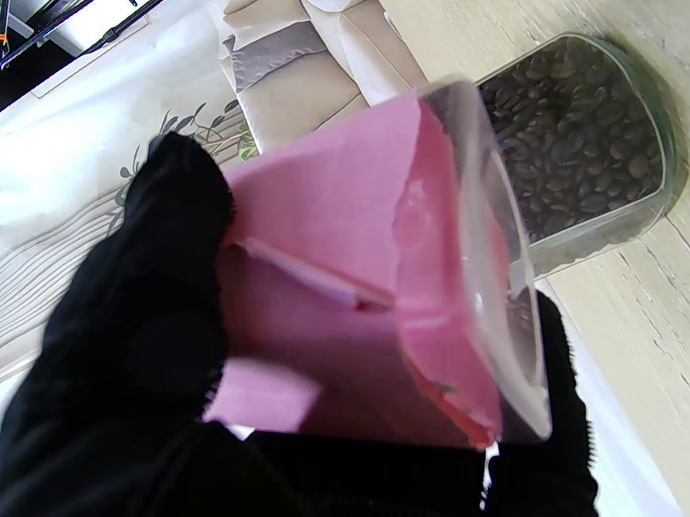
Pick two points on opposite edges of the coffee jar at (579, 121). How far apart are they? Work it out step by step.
Real span ≈ 10.7 cm
Edge pixels: (554, 38), (616, 245)
Apparent span = √((616 - 554)² + (245 - 38)²) = 216 px
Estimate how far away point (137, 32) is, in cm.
107.6
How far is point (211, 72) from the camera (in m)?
0.861
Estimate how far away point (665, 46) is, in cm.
15.5
